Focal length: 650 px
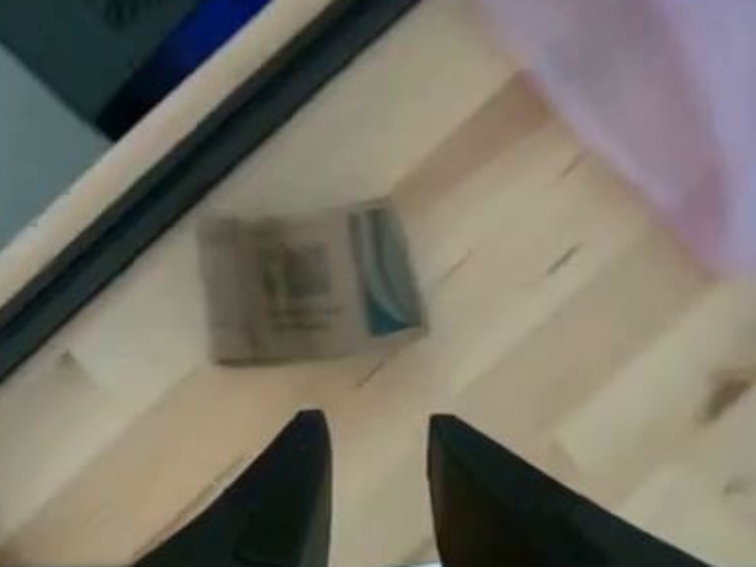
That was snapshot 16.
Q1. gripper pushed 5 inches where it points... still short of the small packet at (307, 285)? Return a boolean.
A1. true

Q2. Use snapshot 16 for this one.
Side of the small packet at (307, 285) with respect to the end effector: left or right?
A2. left

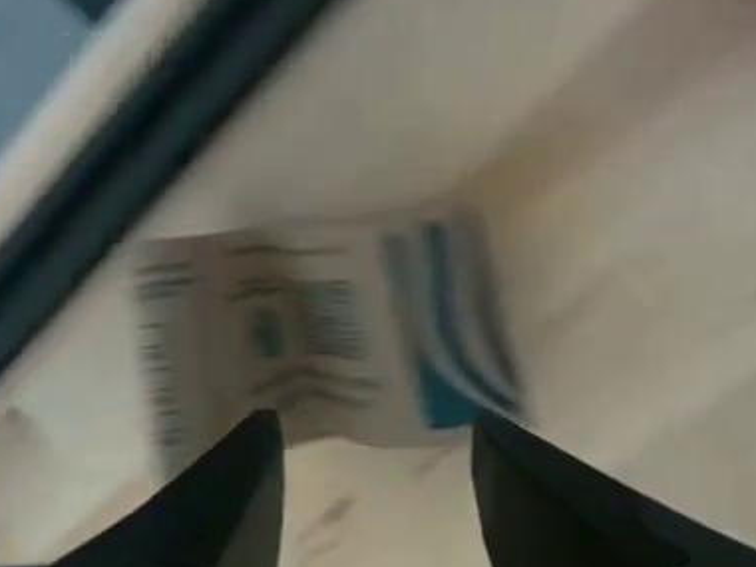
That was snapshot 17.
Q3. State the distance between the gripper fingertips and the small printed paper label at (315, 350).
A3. roughly 2.3 inches

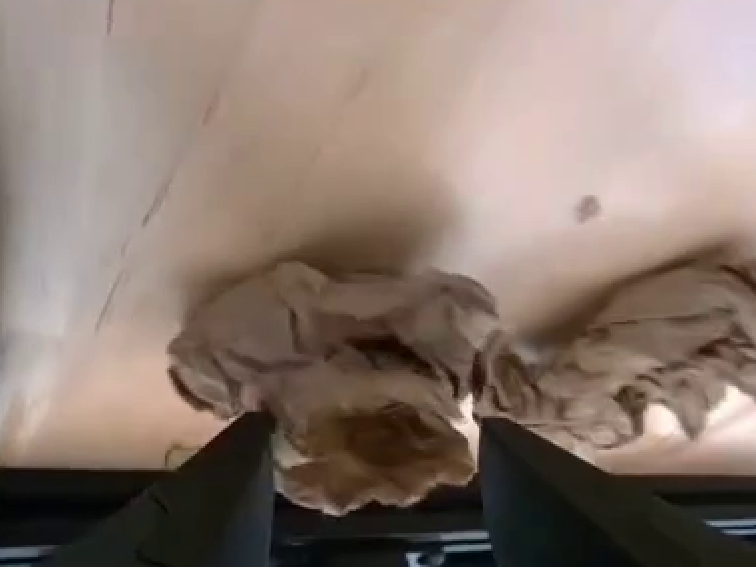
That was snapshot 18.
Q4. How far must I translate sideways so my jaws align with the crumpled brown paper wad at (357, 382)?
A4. left 0.2 inches

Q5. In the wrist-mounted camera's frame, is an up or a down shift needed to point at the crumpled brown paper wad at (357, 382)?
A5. up

